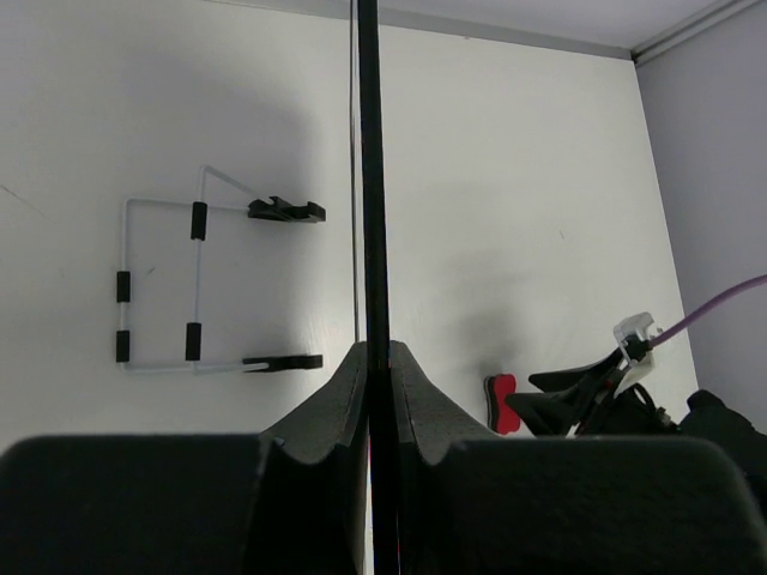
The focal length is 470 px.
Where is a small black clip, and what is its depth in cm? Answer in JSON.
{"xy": [281, 210], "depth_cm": 44.1}
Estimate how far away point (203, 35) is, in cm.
45.0
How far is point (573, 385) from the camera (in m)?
0.542
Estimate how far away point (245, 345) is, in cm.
44.0
